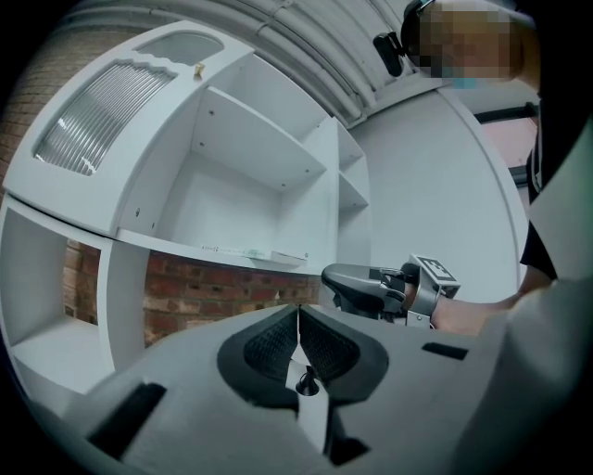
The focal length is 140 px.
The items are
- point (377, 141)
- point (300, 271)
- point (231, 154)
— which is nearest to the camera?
point (300, 271)

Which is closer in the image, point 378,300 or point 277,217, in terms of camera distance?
point 378,300

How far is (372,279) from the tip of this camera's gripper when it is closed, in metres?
0.09

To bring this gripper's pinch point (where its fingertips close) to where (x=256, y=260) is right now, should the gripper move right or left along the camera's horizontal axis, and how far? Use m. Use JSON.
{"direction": "left", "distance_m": 0.076}

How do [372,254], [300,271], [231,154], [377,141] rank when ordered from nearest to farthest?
[300,271]
[231,154]
[372,254]
[377,141]

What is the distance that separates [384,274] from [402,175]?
0.98 metres

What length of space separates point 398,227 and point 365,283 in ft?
2.65

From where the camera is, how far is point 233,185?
17.30 inches

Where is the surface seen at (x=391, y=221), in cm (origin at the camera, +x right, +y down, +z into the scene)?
(59.2, -10.0, 78.1)

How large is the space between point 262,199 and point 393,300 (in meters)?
0.49

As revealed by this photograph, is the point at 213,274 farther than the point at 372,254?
No

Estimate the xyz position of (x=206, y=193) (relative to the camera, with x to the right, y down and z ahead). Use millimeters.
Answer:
(-281, -135, 379)

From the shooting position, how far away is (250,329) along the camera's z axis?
70 mm

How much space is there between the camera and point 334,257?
34.7 centimetres

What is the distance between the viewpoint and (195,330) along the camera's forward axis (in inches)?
2.42

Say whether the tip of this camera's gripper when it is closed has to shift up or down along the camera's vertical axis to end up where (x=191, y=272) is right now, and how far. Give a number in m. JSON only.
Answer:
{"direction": "down", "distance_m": 0.059}

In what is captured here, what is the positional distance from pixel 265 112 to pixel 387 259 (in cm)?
98.5

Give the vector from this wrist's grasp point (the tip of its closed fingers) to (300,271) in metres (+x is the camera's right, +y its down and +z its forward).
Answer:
(-0.001, 0.018, 0.179)

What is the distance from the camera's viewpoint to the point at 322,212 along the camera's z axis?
390 mm

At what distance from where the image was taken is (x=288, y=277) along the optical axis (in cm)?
63.5

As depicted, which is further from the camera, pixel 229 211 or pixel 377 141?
pixel 377 141

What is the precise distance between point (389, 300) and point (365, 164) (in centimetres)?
70.6

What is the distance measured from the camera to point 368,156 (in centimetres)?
99.8

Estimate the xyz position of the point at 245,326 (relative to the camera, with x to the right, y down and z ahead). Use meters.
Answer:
(-0.032, 0.054, 0.074)

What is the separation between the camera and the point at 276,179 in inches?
19.05

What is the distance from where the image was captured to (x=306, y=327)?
0.10 m

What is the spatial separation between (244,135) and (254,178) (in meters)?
0.19
